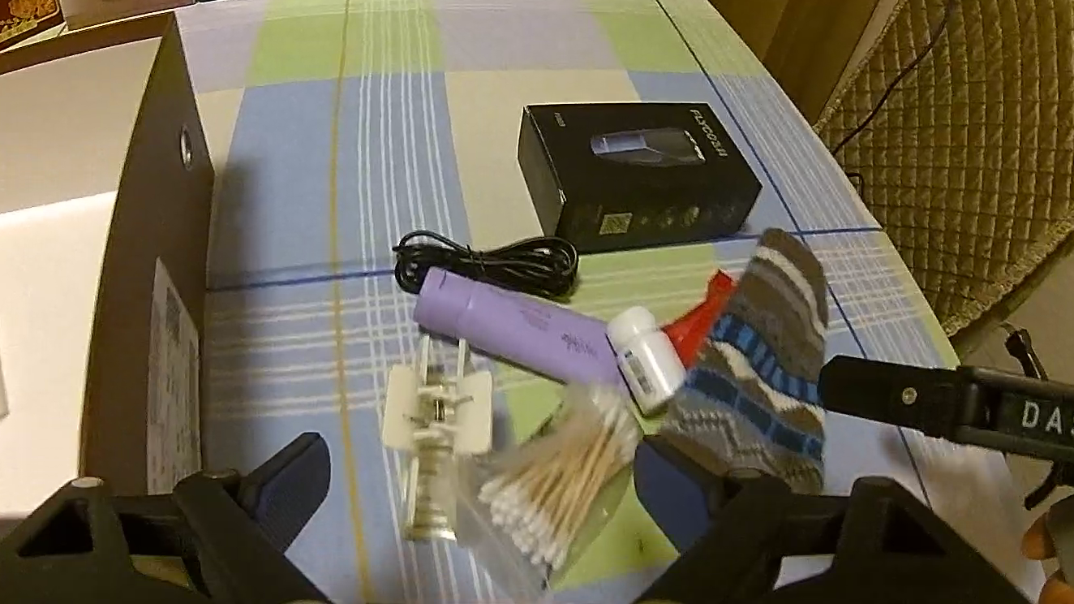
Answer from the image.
Input: If the robot picked up the striped sock, would it need to carry it left or right to reach the purple tube?
Output: left
Input: Does the purple tube come in wider than 53 mm?
Output: No.
Input: Which way must the brown box @ 45,178 move to reach the purple tube, left or right?
Output: right
Input: in this photo, which way does the small black box @ 613,174 have to slide to end up at the brown box @ 45,178: right or left?
Output: left
